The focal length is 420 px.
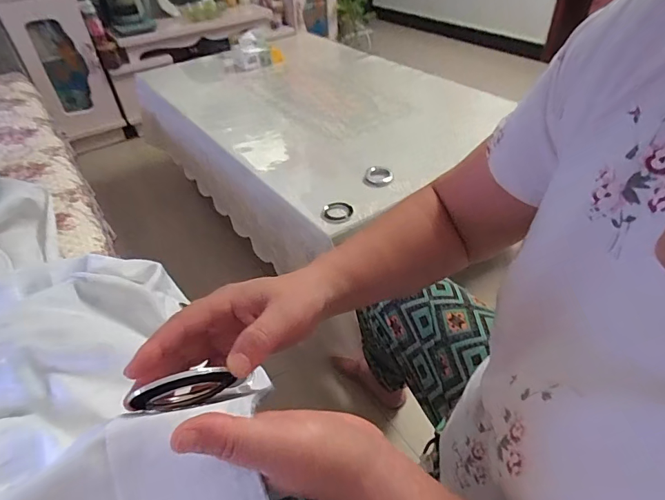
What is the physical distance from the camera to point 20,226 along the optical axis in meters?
0.86

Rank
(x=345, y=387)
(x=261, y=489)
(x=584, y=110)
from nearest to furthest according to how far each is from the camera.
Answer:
(x=261, y=489)
(x=584, y=110)
(x=345, y=387)

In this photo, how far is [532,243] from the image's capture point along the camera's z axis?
30.8 cm

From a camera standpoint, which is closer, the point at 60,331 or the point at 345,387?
the point at 60,331

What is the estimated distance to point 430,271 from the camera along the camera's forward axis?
404 millimetres

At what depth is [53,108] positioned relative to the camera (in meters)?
1.89

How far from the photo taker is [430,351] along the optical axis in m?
0.59

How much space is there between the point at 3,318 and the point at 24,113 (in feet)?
3.95

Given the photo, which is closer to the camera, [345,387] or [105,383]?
[105,383]

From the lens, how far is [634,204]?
23.2 centimetres

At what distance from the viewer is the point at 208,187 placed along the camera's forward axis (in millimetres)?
1364

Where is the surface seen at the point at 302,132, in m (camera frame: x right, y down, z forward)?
(-0.082, -0.323, 1.157)

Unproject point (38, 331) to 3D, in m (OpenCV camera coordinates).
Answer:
(-0.354, 0.098, 0.508)

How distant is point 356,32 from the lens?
2.33 metres

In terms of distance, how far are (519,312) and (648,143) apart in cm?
13.6

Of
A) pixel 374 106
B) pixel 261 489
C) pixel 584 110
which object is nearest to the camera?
pixel 261 489

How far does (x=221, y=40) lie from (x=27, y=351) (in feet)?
6.45

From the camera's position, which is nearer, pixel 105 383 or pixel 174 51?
pixel 105 383

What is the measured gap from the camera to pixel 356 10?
2309 millimetres

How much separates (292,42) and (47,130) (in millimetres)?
985

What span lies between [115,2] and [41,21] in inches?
13.48

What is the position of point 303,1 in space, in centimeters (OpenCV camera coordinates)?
(-14.7, -124.3, 211.3)

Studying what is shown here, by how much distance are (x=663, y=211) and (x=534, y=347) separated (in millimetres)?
112
